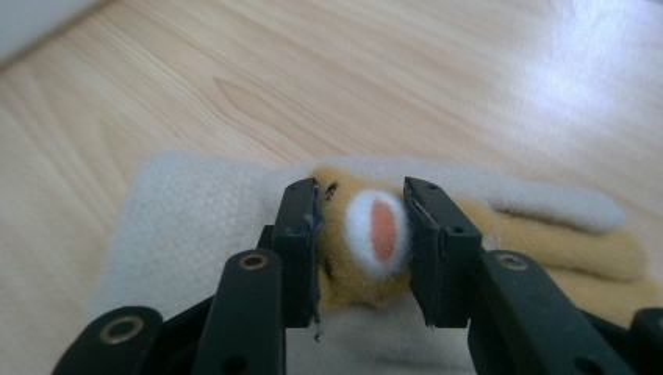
<question>What distance is there between point (444, 182) and the fuzzy tan plush toy seen at (368, 235) in inches?</question>
<answer>2.0</answer>
<question>Quick one: depth of point (63, 314) in inches?</question>
<answer>4.9</answer>
<question>Work out how far the fuzzy tan plush toy seen at (368, 235) is from the camera's viewpoint. (in inches)</question>
<answer>3.7</answer>
